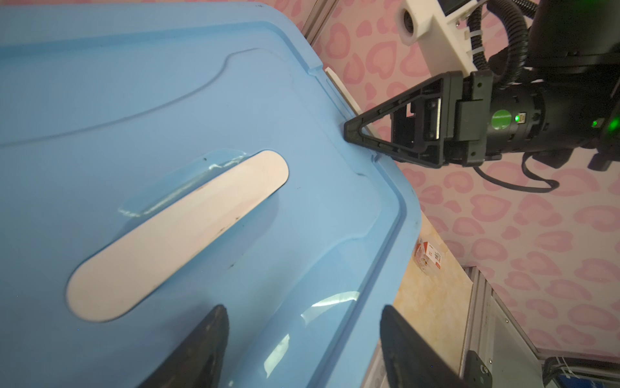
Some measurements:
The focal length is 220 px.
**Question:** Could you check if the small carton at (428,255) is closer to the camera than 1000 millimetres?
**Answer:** Yes.

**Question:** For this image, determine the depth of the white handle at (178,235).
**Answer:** I'd say 99 millimetres.

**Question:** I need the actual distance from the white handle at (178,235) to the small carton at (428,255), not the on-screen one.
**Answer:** Approximately 491 millimetres.

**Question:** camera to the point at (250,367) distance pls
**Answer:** The camera is 98 millimetres from the point at (250,367).

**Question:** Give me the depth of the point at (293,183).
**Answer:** Its depth is about 145 millimetres.

